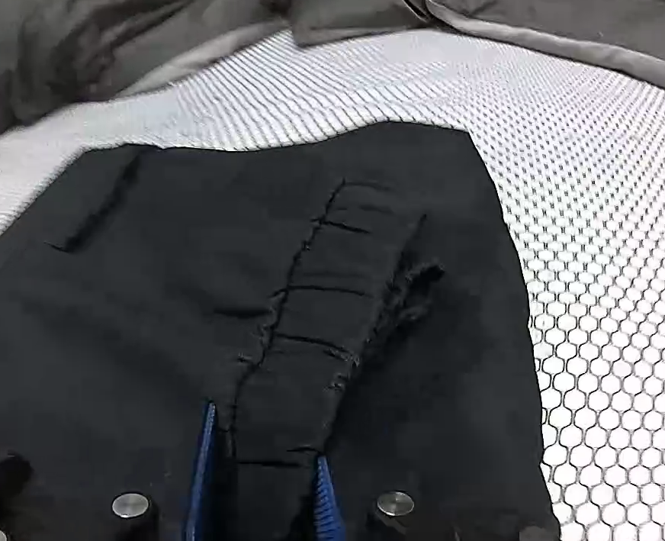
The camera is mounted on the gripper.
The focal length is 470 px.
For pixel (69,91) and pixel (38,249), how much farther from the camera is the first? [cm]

36.2

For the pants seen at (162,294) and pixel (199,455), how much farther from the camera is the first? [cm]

10.2

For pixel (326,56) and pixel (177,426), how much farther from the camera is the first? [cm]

37.0

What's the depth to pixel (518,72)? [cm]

42.0

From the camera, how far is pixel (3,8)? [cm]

49.7

